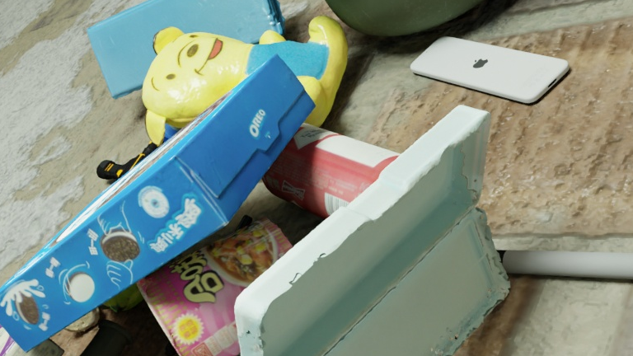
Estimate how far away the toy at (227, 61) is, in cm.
74.5
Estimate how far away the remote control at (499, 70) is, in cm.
63.5
